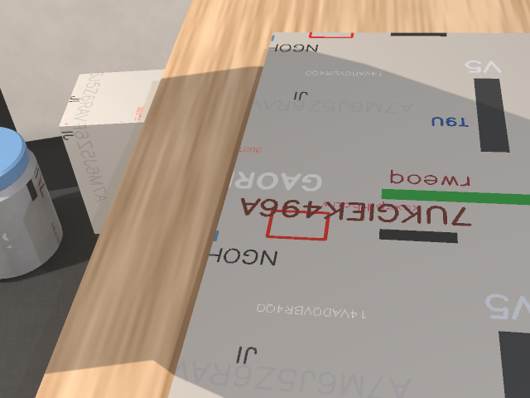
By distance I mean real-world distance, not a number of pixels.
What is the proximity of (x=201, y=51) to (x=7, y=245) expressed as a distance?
0.958 feet

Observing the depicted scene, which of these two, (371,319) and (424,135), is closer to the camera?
(371,319)

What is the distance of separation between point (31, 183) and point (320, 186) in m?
0.364

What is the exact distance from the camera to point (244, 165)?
27.6cm

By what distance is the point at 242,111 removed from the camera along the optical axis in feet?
1.054

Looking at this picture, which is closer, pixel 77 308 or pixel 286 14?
pixel 77 308

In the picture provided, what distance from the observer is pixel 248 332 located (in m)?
0.218

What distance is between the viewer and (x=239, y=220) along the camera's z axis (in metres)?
0.254

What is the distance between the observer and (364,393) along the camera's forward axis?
0.199 m

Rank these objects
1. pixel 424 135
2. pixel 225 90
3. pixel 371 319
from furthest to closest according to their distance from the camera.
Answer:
pixel 225 90 → pixel 424 135 → pixel 371 319

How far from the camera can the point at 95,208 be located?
0.506 meters

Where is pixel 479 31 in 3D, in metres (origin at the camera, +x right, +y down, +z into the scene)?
(0.104, -0.081, 0.355)

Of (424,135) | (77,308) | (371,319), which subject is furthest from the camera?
(424,135)

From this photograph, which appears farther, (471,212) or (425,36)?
(425,36)

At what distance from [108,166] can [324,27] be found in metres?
0.184

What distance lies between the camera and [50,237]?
0.603 meters

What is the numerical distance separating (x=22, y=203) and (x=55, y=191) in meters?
0.119

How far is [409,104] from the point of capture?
11.66 inches

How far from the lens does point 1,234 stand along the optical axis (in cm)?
56.4

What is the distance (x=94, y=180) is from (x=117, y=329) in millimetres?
266

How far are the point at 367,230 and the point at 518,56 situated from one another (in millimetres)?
126

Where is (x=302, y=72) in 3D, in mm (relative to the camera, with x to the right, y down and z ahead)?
(17, -55, 321)

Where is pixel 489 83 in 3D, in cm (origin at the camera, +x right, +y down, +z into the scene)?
(9.3, -4.8, 30.3)
